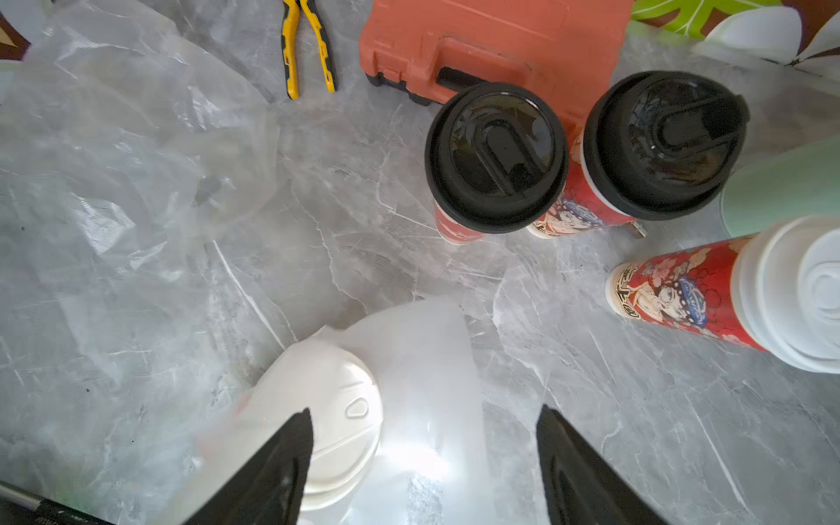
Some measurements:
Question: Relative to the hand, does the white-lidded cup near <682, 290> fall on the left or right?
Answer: right

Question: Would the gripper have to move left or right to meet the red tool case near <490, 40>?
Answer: right

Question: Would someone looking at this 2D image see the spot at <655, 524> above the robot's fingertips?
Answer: no

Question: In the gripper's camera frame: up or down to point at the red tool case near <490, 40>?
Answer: up

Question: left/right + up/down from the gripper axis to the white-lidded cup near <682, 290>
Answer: 20.8 cm to the right and 3.5 cm down

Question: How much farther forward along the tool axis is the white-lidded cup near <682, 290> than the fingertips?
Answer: 13.9 cm

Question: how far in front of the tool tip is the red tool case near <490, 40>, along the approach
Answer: 31.1 cm

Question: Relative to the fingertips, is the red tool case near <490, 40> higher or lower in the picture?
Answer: higher

